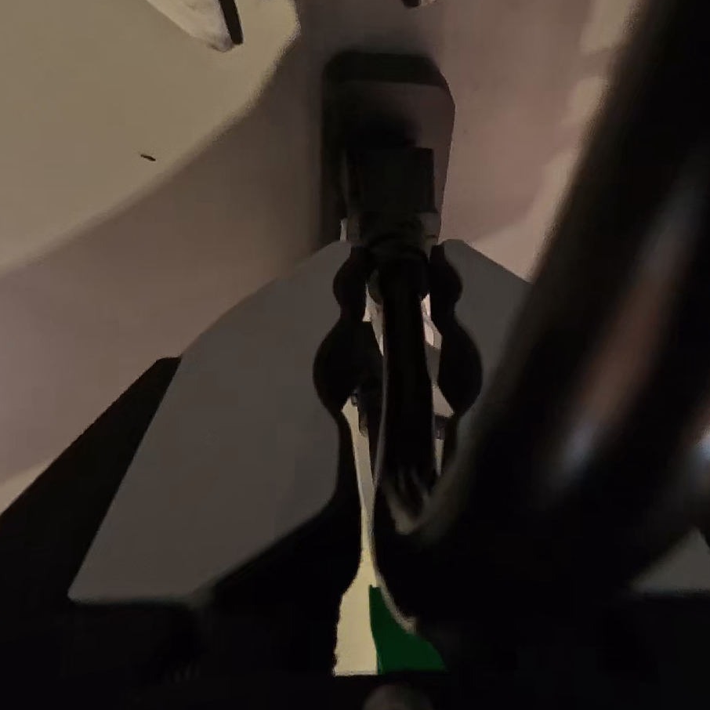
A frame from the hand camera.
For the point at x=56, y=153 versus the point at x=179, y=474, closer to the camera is the point at x=179, y=474.
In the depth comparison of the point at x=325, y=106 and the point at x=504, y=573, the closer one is the point at x=504, y=573.
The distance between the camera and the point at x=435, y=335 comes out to 16.2 cm.
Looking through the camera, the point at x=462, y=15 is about 17.3 cm away.
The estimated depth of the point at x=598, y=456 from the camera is 4.6 cm.
